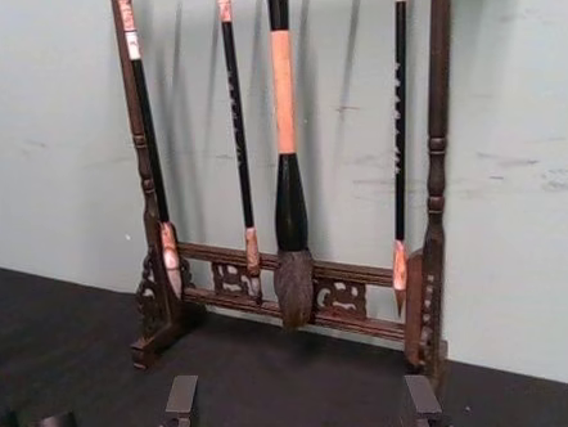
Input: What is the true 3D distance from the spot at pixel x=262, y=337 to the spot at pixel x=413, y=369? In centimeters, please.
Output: 14.8
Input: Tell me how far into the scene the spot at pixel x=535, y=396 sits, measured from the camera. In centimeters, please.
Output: 38.1
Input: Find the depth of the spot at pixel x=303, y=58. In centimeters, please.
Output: 40.6
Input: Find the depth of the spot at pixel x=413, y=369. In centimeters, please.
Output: 42.5
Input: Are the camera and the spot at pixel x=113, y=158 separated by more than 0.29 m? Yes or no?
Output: yes
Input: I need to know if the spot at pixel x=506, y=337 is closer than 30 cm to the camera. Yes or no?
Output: no
